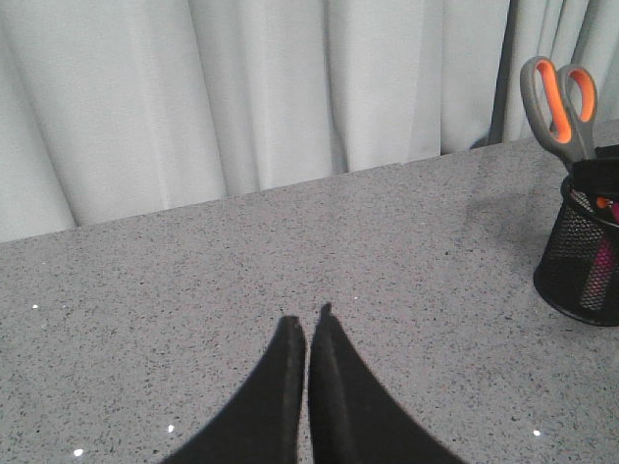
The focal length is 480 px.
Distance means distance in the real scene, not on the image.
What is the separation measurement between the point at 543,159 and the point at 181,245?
1.487 ft

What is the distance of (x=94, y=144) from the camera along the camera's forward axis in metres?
0.488

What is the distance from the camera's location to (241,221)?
20.03 inches

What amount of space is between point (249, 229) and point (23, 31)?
26.7cm

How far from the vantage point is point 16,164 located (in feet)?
1.461

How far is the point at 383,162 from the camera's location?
605 mm

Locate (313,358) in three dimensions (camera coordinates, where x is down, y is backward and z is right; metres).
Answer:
(0.025, -0.098, 0.001)

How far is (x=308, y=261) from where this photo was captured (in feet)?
1.500

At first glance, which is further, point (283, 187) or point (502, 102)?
point (502, 102)

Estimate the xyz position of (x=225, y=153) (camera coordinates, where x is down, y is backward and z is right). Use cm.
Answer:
(-8.8, -54.1, -9.5)

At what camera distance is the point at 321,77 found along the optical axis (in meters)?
0.525

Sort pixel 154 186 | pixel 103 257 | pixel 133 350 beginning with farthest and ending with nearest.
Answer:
pixel 154 186, pixel 103 257, pixel 133 350

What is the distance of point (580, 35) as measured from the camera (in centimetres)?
63.4

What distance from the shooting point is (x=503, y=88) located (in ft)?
2.112

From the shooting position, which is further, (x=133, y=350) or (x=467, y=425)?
(x=133, y=350)

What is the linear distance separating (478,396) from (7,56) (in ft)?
1.522

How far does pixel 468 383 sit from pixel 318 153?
31.7 cm
